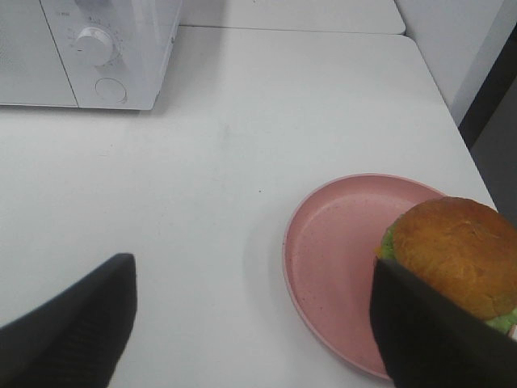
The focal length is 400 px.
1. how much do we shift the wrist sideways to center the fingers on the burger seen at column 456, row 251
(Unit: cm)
right by 14.9 cm
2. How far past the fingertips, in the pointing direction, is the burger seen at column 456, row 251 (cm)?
15.7 cm
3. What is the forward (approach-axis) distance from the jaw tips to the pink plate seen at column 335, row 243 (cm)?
25.3 cm
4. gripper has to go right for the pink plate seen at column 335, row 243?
yes
